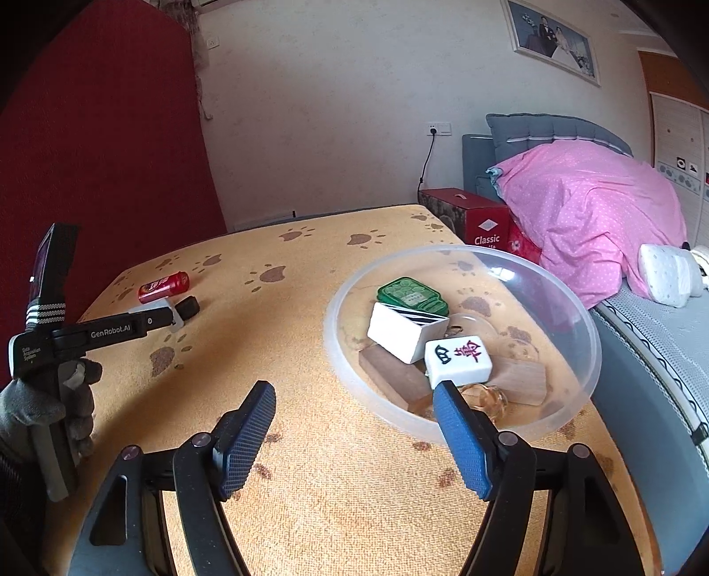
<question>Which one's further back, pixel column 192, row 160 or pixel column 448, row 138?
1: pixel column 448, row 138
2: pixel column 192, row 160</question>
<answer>1: pixel column 448, row 138</answer>
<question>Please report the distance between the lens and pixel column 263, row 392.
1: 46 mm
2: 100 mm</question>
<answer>2: 100 mm</answer>
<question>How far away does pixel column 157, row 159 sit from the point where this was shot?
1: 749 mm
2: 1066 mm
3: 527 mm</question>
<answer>1: 749 mm</answer>
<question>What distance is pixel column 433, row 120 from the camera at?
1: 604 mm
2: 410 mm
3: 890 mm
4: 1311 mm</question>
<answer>4: 1311 mm</answer>
